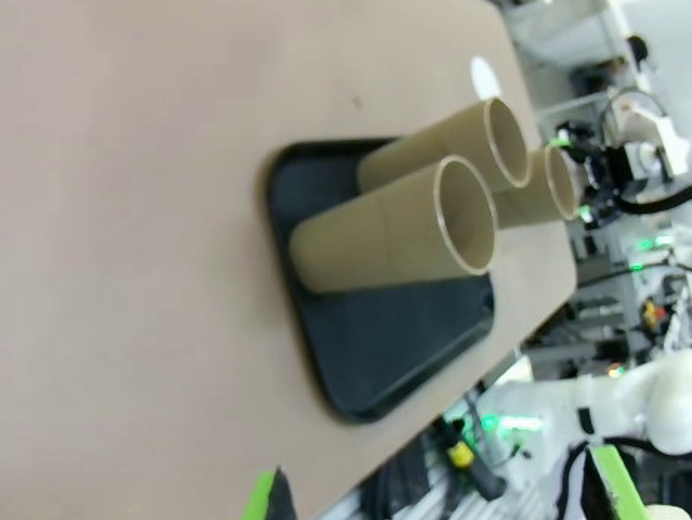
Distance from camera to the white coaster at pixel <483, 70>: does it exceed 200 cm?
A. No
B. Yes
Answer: A
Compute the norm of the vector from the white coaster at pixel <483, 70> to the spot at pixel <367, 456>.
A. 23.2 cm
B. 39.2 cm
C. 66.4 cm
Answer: C
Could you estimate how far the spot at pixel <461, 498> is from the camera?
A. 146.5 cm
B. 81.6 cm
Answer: B
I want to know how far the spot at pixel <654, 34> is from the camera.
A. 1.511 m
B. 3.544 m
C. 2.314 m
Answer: B
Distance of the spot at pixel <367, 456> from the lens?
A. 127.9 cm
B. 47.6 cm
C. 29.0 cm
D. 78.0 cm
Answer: B
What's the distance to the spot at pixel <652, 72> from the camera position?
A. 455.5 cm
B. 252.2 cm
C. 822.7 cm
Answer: B
